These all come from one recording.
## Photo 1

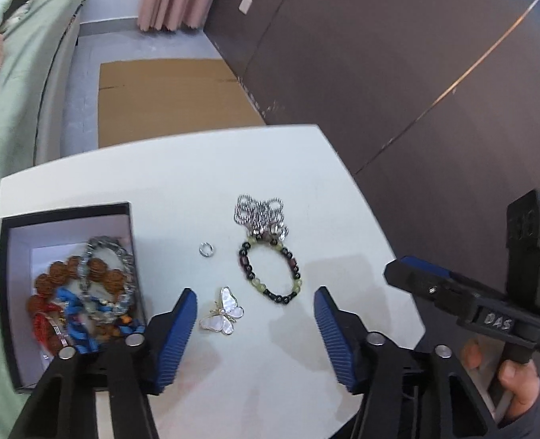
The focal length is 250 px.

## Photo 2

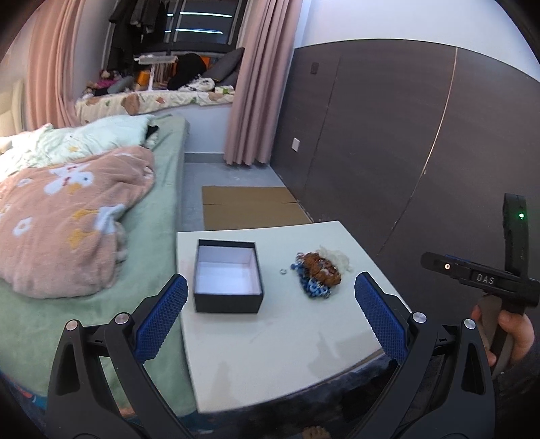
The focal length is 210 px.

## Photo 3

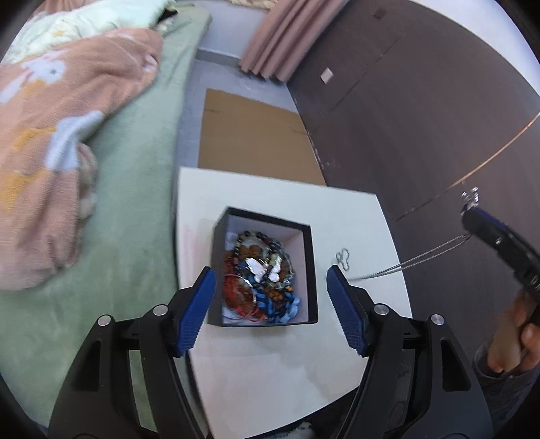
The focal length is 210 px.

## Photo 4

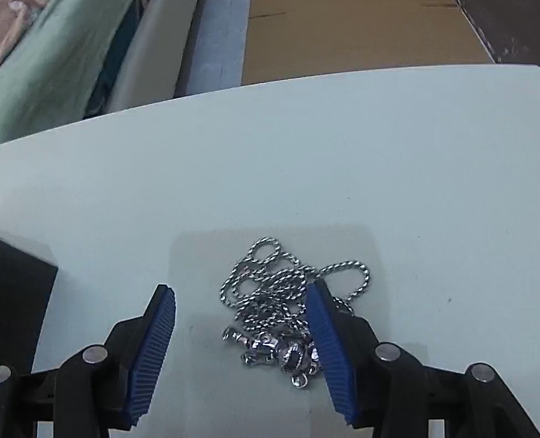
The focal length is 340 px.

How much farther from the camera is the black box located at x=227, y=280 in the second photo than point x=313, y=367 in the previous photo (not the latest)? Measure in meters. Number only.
0.141
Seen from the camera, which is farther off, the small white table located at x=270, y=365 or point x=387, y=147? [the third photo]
point x=387, y=147
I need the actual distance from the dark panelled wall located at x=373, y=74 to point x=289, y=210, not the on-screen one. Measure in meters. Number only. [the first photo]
0.601
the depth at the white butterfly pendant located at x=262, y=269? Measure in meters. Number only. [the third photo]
0.230
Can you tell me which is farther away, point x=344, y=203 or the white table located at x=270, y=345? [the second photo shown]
point x=344, y=203
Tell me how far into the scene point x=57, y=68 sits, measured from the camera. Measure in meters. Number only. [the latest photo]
0.331
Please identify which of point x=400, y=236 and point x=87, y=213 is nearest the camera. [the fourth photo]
point x=400, y=236
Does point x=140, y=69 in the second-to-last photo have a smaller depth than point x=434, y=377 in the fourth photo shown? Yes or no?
No.
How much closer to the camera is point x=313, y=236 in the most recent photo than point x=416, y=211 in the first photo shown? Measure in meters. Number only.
0.458
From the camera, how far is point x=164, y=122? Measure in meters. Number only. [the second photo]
1.212
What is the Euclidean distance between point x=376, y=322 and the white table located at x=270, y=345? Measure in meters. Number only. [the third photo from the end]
0.252
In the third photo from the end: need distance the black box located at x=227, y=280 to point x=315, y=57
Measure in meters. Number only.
1.575
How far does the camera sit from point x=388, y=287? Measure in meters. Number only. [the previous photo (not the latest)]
0.358
